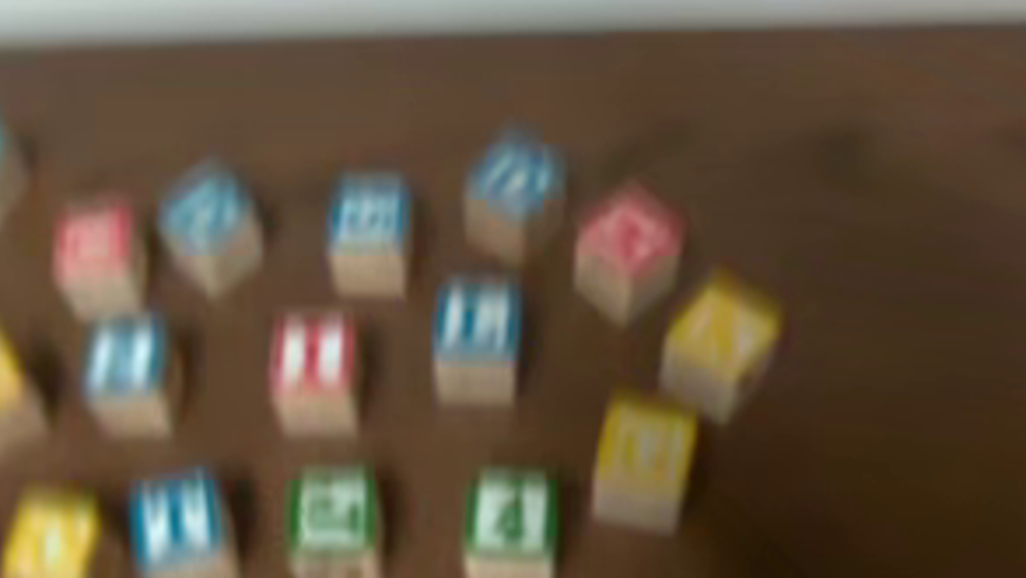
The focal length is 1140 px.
teleop here, will the wooden cube at (642, 460) fit between the pads at 1 cm open? Return a boolean.
False
Does the block at (635, 232) stretch wider than 10 cm? Return a boolean.
False
